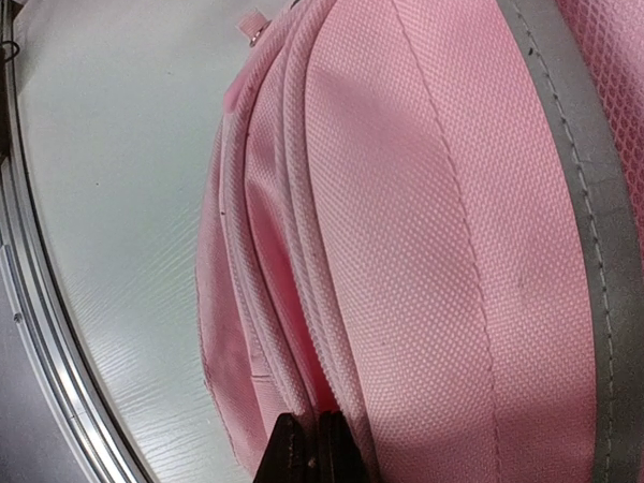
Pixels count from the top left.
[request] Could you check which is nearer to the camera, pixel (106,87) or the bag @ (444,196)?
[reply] the bag @ (444,196)
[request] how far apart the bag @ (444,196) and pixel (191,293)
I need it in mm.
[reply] approx 222 millimeters
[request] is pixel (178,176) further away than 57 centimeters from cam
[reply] No.
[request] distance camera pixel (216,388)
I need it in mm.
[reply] Looks like 140 millimeters.
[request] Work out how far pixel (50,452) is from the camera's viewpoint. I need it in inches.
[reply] That's 12.2 inches.
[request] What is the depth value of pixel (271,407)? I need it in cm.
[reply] Depth: 12.2 centimeters.
